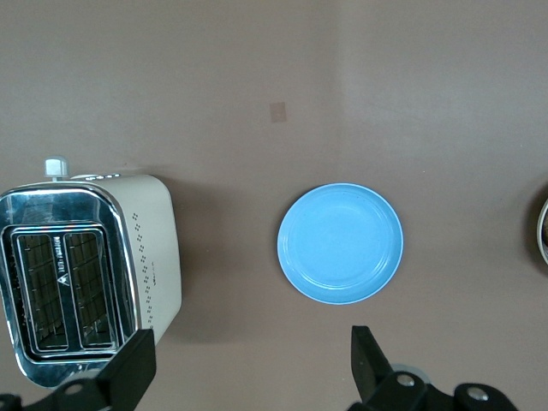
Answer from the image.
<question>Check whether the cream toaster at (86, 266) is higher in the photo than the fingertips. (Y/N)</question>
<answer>Y.</answer>
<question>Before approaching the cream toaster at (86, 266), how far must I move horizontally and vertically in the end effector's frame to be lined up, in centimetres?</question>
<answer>Shift 21.1 centimetres to the left and 2.4 centimetres down.</answer>
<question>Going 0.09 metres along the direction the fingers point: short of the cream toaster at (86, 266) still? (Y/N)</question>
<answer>Y</answer>
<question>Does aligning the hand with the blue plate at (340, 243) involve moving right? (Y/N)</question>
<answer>Y</answer>
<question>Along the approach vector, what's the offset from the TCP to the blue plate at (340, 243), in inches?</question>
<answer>I'd say 14.7 inches.</answer>
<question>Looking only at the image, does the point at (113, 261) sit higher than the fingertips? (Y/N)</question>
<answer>Y.</answer>
